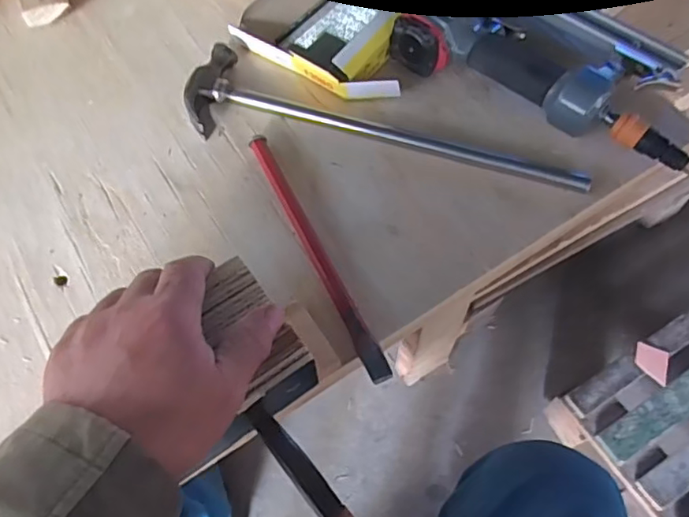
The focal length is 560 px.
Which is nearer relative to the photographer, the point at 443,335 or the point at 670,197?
the point at 443,335

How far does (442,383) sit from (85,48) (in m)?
0.774

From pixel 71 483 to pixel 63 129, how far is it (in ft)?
1.293

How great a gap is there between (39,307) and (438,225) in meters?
0.328

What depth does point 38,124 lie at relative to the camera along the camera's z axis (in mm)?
541

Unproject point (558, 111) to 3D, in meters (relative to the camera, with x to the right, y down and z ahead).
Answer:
(0.182, -0.125, 0.480)

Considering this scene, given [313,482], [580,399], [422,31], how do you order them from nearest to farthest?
[313,482]
[422,31]
[580,399]

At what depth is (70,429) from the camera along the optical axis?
264mm

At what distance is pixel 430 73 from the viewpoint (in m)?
0.529

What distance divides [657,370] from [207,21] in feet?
2.731

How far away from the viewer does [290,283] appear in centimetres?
44.8

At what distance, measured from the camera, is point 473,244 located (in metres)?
0.458

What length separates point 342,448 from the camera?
39.18 inches

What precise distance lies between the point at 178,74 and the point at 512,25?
332 millimetres

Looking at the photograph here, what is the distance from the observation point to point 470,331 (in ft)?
3.532

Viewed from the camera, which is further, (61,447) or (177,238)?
(177,238)

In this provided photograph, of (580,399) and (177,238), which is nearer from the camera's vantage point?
(177,238)

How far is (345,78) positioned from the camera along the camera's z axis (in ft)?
1.673

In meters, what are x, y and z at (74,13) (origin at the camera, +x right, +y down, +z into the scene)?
(-0.295, -0.269, 0.618)

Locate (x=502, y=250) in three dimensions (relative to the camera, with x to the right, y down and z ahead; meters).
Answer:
(0.127, -0.007, 0.454)

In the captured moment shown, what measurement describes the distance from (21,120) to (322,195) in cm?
31.2

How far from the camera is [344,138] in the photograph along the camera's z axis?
0.517 m

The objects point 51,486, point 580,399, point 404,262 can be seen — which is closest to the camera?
point 51,486
